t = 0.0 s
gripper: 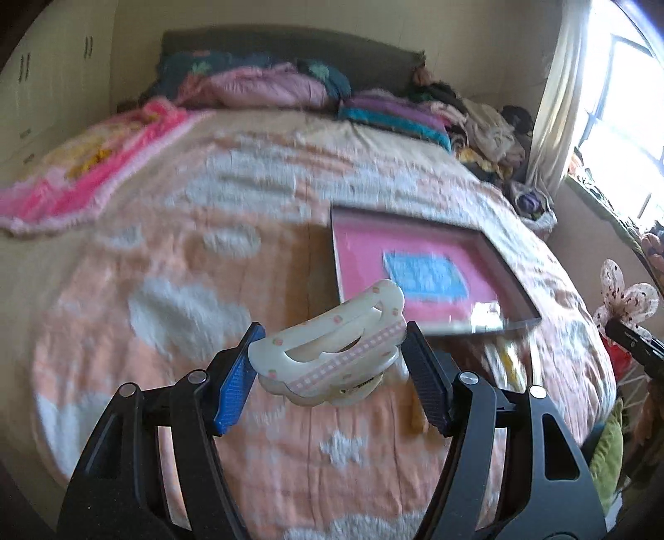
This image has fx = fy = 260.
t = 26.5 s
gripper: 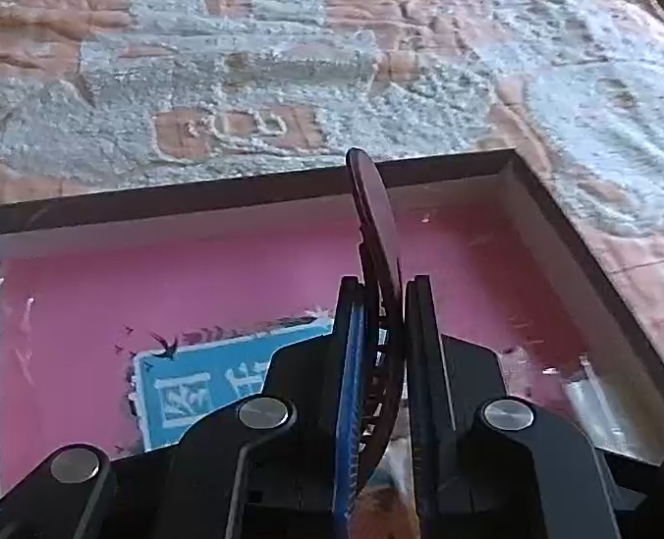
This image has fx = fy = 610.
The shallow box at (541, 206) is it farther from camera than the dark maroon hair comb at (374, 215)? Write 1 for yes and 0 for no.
1
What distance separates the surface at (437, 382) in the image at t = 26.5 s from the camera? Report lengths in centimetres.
8.9 centimetres.
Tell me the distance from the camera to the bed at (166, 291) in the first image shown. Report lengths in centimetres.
The depth is 24.0 centimetres.
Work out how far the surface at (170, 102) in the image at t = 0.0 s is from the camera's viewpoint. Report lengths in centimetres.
Its depth is about 84.7 centimetres.
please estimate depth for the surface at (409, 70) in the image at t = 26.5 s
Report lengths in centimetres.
The surface at (409, 70) in the image at t = 26.5 s sits about 42.7 centimetres away.
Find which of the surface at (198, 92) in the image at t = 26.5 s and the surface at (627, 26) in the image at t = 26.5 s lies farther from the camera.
The surface at (627, 26) in the image at t = 26.5 s, by depth.
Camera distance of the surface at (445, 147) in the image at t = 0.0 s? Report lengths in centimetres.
Estimated at 114.4 centimetres.
